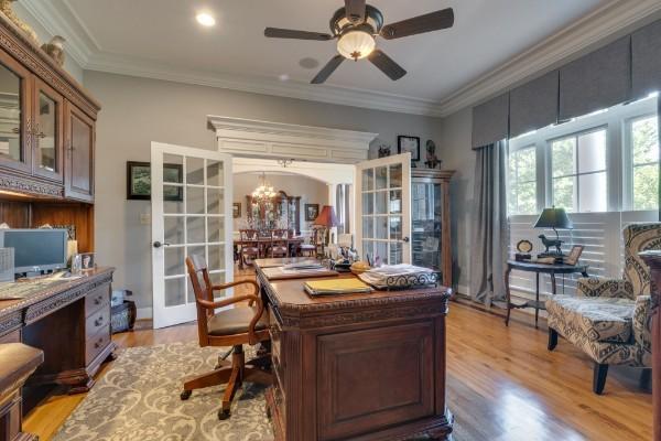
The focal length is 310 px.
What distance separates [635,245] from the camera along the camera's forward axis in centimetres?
238

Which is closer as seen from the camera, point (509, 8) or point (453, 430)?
point (453, 430)

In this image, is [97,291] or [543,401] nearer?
[543,401]

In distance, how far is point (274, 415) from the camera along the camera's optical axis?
1497 millimetres

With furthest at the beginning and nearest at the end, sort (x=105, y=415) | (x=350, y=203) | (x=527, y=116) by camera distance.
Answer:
(x=350, y=203) > (x=527, y=116) > (x=105, y=415)

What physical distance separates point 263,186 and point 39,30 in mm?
6495

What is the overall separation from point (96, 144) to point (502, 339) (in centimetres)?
447

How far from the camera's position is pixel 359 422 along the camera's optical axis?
134 cm

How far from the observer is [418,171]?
4.03 m

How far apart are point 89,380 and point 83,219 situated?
1.33 m

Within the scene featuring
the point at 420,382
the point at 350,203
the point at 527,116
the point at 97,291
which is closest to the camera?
the point at 420,382

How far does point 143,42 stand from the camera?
2979mm

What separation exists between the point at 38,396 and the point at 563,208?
4.50 m

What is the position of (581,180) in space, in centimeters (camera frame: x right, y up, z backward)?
(253, 41, -311)

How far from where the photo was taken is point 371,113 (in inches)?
170

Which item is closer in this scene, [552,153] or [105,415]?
[105,415]

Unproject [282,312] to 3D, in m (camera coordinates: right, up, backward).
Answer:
(-0.20, -0.37, -1.25)

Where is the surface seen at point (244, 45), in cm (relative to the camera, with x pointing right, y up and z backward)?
(-85, 172, -303)

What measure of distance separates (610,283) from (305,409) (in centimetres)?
265

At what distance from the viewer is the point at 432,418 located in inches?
56.8

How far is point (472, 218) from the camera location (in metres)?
4.12

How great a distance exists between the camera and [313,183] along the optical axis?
1074cm

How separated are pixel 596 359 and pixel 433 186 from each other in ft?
8.84
